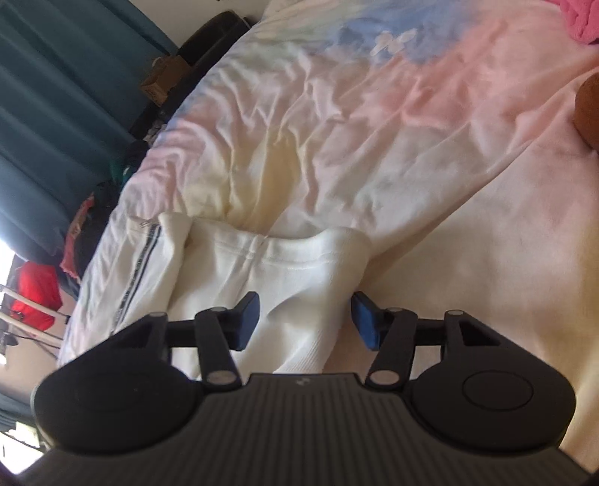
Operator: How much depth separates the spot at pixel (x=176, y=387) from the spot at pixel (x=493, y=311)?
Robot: The spot at pixel (x=493, y=311) is farther by 6.9 centimeters.
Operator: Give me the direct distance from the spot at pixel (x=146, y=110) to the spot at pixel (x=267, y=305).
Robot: Roughly 168.1 centimeters in a straight line.
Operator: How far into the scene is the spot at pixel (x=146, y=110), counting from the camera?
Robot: It's roughly 135.8 centimeters from the lens.
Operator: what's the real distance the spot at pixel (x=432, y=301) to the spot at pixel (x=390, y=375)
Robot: Best guess: 10.1 centimeters.
